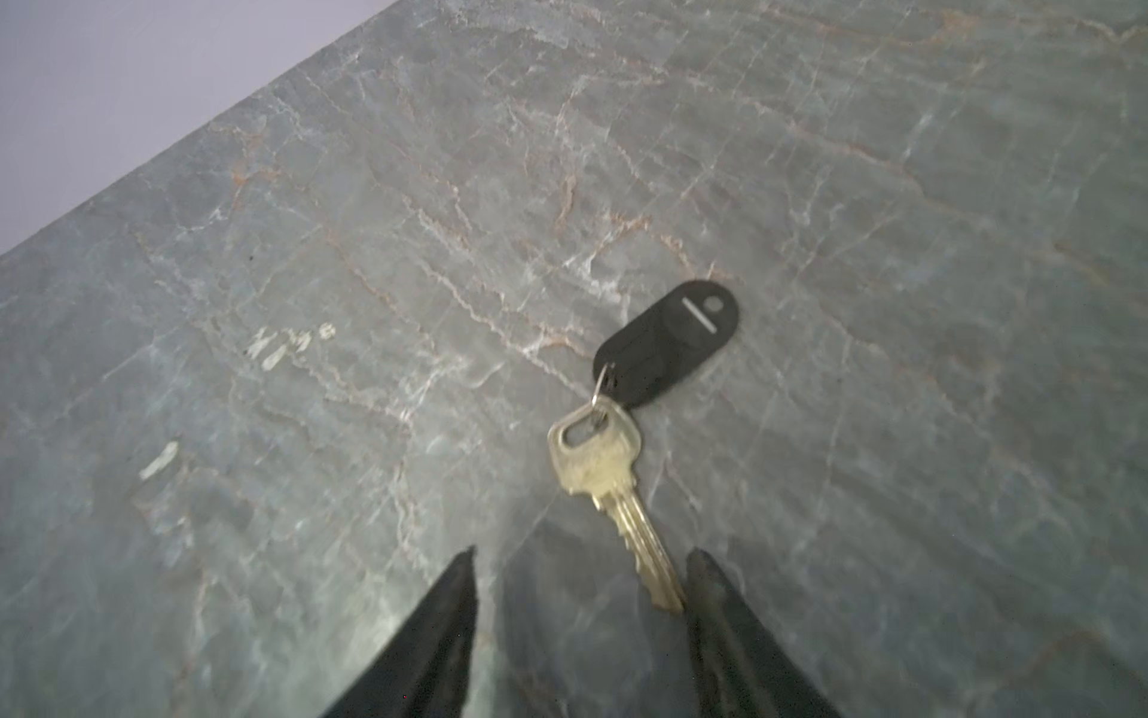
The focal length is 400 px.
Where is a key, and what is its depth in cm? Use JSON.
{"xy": [595, 465], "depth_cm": 11.2}
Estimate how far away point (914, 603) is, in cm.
9.0
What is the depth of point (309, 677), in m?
0.106
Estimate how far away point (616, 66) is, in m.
0.174
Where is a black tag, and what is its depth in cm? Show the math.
Position in the image: (675, 335)
Edges: (602, 391), (730, 293)
Size in pixels = sqrt((730 - 602)^2 + (391 - 293)^2) = 161 px
Real size: about 4.8 cm
Distance from the camera = focal length * real size / size in pixels = 400 * 4.8 / 161 = 11.9 cm
